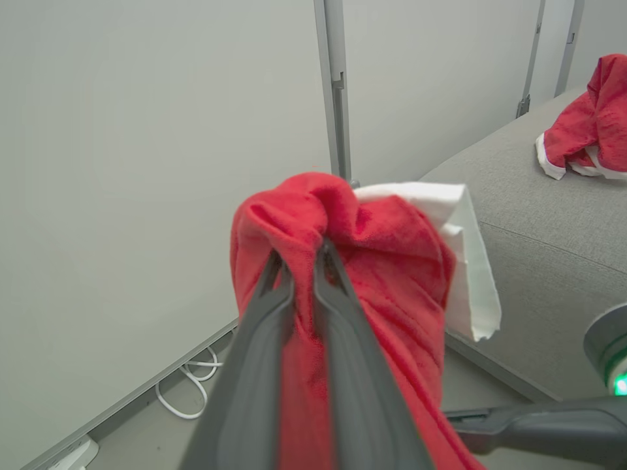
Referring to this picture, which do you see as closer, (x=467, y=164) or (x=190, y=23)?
(x=190, y=23)

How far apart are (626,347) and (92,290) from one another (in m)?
0.588

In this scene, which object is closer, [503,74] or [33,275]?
[33,275]

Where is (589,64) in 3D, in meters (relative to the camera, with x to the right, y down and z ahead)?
(1.066, -0.660, 1.169)

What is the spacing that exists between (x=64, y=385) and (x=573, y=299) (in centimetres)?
74.0

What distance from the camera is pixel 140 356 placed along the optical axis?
0.578 meters

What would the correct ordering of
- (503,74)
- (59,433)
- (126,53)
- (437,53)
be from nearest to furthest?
(126,53)
(59,433)
(437,53)
(503,74)

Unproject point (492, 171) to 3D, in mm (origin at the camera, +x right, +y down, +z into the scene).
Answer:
(292, -104, 515)

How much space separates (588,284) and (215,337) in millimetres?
638

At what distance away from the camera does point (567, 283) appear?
37.2 cm

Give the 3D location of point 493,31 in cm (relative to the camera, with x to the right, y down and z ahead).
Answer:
(58.7, -66.4, 100.1)

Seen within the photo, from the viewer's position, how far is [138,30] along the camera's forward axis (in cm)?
40.4

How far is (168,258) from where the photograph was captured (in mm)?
549

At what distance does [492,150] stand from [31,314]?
0.795 metres

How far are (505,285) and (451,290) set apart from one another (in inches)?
14.81

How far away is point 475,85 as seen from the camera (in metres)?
1.045

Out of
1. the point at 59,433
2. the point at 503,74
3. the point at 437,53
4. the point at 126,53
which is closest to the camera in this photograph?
the point at 126,53

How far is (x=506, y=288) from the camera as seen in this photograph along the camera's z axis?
0.430m

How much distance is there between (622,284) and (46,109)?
2.278ft

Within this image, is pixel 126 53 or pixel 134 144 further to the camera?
pixel 134 144

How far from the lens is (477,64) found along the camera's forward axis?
101.0 cm

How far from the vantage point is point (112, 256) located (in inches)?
19.11

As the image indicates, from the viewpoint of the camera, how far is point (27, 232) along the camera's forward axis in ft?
1.319
